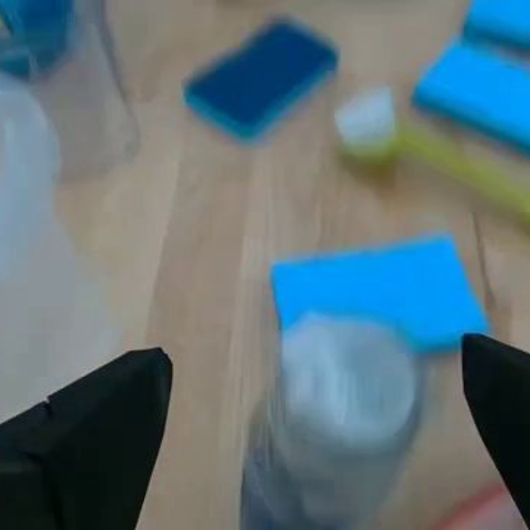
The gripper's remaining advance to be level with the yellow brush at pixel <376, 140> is 204mm.
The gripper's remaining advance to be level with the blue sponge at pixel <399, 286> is 139mm.
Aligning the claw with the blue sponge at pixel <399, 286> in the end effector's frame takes 60mm to the right and 39mm down.
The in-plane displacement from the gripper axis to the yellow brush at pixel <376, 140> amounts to 55mm to the right and 31mm up.
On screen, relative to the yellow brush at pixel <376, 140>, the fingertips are lower.
